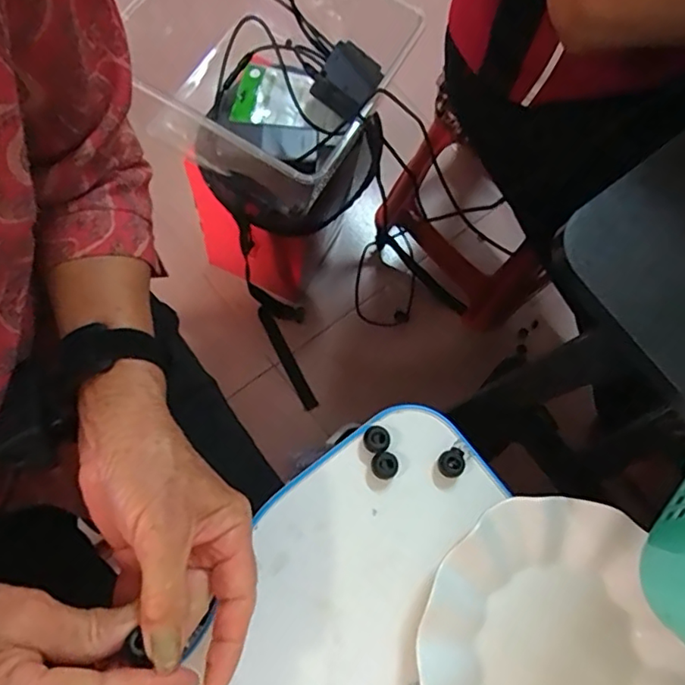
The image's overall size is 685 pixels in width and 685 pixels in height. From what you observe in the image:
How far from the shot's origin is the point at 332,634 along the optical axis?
347mm

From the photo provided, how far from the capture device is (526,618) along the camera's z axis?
361 mm

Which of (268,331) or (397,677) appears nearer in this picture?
(397,677)

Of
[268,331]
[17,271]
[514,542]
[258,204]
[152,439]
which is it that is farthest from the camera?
[268,331]

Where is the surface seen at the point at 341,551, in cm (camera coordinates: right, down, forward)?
(-0.1, 13.3, 36.2)

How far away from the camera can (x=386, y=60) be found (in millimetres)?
814

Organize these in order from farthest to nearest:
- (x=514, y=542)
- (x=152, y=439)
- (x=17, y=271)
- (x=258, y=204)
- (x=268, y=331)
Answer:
(x=268, y=331) > (x=258, y=204) > (x=514, y=542) > (x=17, y=271) > (x=152, y=439)

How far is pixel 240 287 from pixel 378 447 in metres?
0.772

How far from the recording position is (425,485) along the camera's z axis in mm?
380

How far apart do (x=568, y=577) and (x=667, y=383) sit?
0.474ft

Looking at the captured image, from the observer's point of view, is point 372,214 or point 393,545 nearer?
point 393,545

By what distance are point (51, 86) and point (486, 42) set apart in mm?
484

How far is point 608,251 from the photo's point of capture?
333mm

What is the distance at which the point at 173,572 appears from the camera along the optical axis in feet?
0.887

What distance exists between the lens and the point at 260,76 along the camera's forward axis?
0.819 metres

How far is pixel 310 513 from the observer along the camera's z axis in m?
0.365

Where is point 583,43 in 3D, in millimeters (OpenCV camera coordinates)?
(163, -202, 383)

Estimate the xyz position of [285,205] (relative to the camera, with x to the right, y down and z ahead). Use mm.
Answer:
(-78, -187, 776)

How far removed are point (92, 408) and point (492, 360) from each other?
898 mm

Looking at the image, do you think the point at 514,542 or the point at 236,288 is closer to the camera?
the point at 514,542

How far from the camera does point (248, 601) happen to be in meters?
0.298

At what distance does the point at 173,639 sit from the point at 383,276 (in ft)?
3.120

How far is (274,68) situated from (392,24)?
17.8 cm
